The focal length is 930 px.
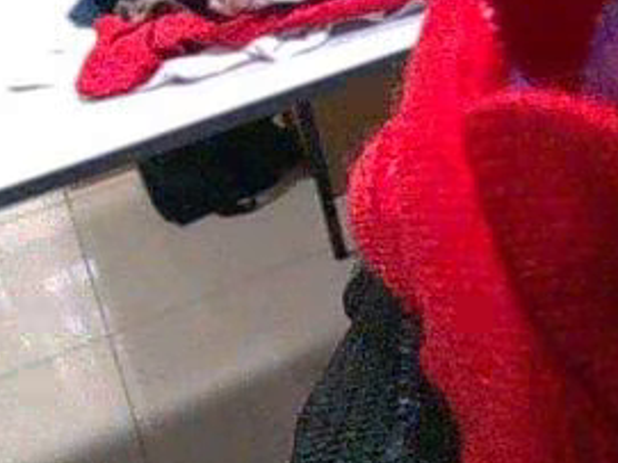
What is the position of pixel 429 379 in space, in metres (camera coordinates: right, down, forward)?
(0.009, 0.010, 0.064)

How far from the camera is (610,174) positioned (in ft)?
0.17

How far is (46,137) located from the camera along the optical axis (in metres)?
0.79

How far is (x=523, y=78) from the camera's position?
62 millimetres

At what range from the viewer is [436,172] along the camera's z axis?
5.6 centimetres

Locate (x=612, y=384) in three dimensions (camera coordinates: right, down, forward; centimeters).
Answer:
(1.8, 0.9, 5.4)

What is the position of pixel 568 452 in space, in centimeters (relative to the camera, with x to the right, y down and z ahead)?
(1.5, 1.3, 5.4)

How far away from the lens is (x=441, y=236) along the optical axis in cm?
5.6

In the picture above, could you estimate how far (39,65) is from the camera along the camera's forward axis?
3.005 ft

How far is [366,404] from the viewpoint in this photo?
2.73 inches

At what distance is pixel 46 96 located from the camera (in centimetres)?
85.2

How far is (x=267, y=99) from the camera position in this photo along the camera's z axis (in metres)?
0.76
